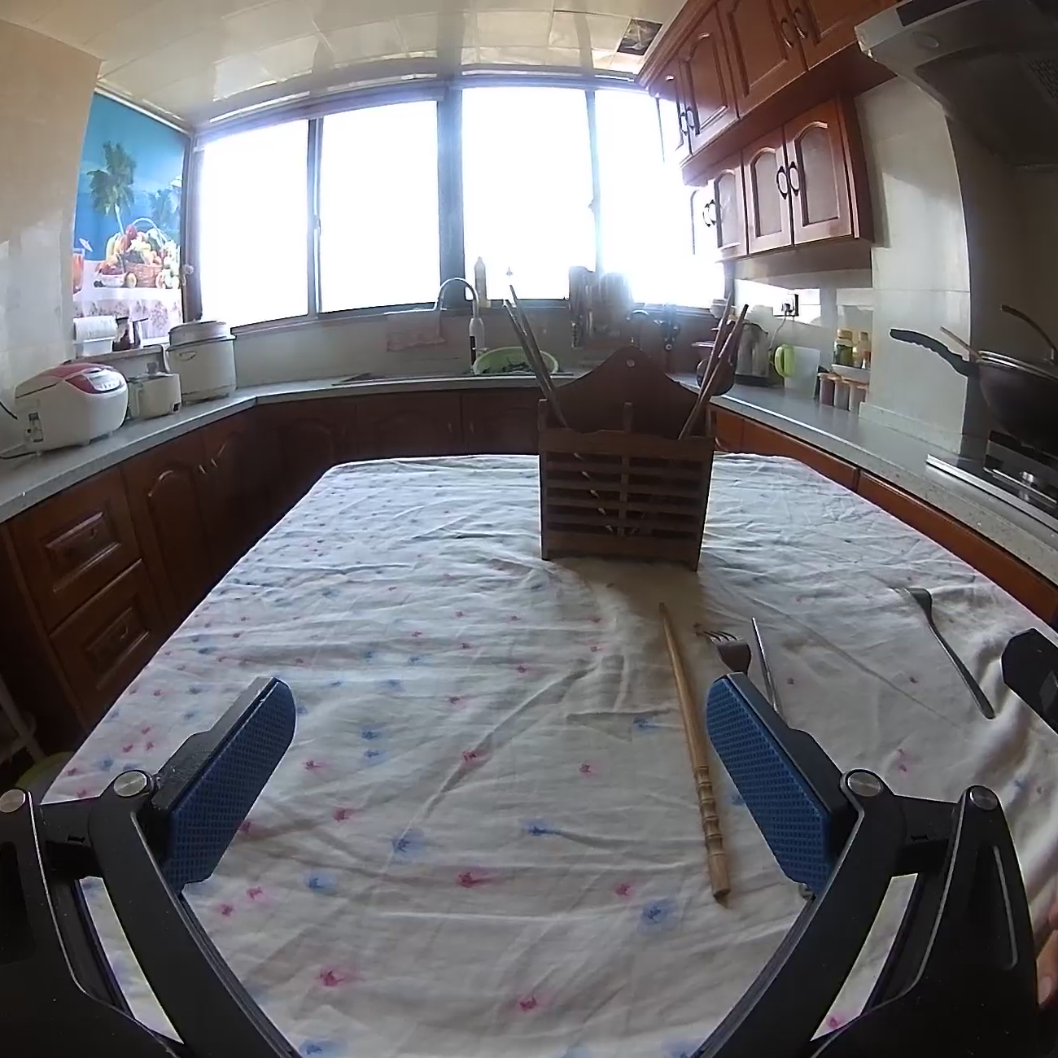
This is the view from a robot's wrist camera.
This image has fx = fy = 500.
Would pulling the rice cooker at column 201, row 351 to the right bring it closer to the centre of the photo?
Answer:
yes
Splitting the image down the middle, would the right piece hold less or more of the rice cooker than the left piece?
Answer:
less
